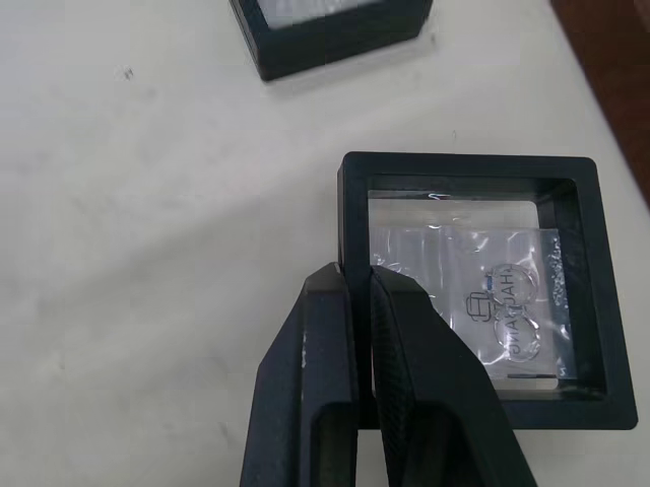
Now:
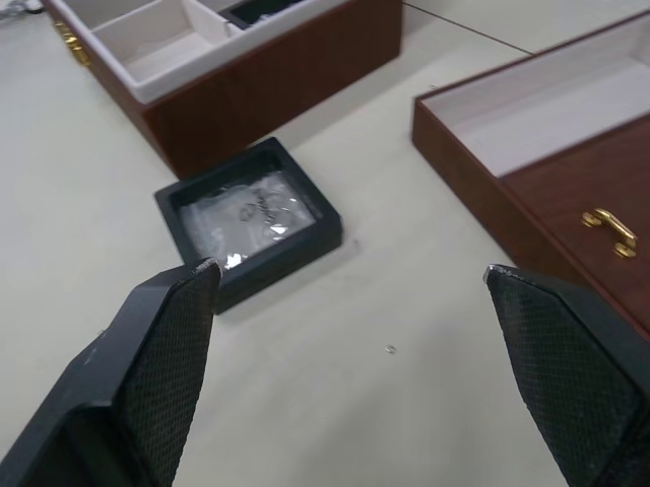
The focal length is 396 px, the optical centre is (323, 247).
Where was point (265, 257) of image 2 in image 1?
[337, 22]
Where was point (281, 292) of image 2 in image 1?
[342, 73]
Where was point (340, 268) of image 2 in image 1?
[412, 62]
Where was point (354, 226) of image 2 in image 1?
[435, 21]
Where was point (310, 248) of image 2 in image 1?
[387, 27]
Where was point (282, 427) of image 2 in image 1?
[330, 206]
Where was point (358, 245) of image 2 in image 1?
[434, 42]
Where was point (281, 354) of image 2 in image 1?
[336, 136]
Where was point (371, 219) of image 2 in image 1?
[454, 17]
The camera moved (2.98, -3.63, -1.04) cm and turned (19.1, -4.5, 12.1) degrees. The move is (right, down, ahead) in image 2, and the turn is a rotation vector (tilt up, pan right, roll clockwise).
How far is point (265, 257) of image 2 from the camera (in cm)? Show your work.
Same point in image 1: (337, 22)
Lens distortion: small
With the camera's turn undone = (337, 22) rotated by (-19.1, 4.5, -12.1) degrees = (336, 171)
Shift in y = 171 - 257 = -86 px
Pixels from centre = 171 - 247 = -76 px
Depth = (focal length * move down - pixels from centre * move ahead) / shift = (396 * (-3.63) - (-76) * (-1.04)) / (-86) = (-1437.48 - 79.04) / (-86) = -1516.52 / (-86) = 17.6 cm
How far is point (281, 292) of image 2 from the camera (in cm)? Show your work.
Same point in image 1: (342, 73)
Lens distortion: small
With the camera's turn undone = (342, 73) rotated by (-19.1, 4.5, -12.1) degrees = (350, 211)
Shift in y = 211 - 292 = -81 px
Pixels from centre = 211 - 247 = -36 px
Depth = (focal length * move down - pixels from centre * move ahead) / shift = (396 * (-3.63) - (-36) * (-1.04)) / (-81) = (-1437.48 - 37.44) / (-81) = -1474.92 / (-81) = 18.2 cm
